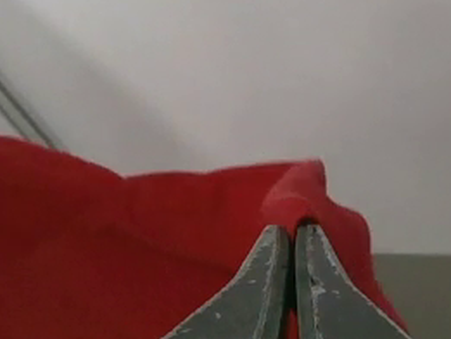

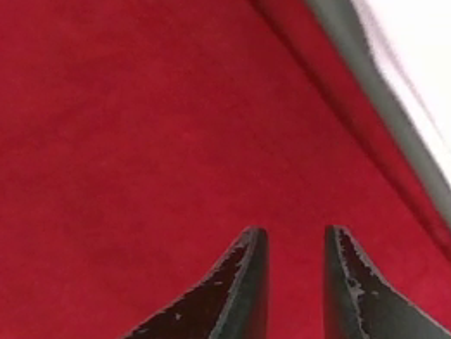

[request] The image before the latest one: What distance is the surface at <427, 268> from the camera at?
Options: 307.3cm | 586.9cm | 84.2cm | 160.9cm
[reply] 84.2cm
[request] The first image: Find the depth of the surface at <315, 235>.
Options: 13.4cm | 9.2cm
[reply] 13.4cm
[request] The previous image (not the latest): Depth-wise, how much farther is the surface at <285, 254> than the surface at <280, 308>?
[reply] 2.5cm
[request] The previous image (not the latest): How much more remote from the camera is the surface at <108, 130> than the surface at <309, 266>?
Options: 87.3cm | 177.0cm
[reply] 87.3cm
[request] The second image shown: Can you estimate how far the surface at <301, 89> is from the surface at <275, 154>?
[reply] 1.9cm
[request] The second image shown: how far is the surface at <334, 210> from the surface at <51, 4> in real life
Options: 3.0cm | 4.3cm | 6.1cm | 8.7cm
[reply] 8.7cm
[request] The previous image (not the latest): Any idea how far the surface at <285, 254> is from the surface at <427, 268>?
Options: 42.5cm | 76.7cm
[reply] 76.7cm
